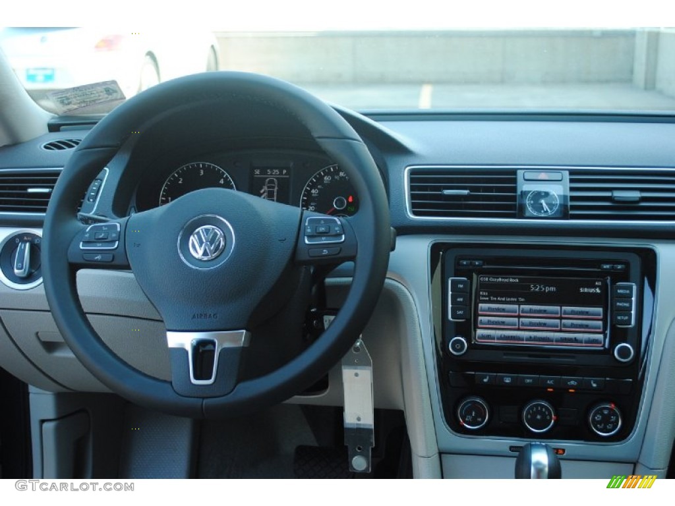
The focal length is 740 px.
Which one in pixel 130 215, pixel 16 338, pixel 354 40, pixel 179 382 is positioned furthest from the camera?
pixel 354 40

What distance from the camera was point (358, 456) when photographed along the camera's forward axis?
196cm

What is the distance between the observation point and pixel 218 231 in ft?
4.86

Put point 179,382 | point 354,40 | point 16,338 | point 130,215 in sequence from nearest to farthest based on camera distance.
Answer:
point 179,382 → point 130,215 → point 16,338 → point 354,40

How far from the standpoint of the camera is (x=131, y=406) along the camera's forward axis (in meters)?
2.65

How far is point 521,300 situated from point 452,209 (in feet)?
0.94

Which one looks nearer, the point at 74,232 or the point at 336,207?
the point at 74,232

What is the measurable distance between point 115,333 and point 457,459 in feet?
3.24

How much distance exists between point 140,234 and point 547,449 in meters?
1.09

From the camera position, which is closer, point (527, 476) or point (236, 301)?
point (236, 301)

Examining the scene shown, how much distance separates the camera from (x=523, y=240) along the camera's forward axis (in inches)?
72.2

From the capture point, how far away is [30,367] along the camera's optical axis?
2.19m

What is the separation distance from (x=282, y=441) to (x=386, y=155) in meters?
1.23

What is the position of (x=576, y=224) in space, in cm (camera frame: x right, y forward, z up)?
(58, 180, 7)

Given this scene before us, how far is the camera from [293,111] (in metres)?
1.47

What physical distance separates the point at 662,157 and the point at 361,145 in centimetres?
88

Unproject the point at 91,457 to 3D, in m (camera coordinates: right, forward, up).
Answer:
(-0.83, 2.49, -0.69)

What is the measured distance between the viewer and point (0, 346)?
2150 mm

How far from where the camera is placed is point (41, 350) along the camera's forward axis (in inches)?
83.0

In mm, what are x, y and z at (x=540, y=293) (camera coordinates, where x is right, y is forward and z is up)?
(506, 1838, -101)

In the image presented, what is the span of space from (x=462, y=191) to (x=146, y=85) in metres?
1.34

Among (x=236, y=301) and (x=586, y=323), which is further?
(x=586, y=323)

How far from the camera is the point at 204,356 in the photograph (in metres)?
1.44
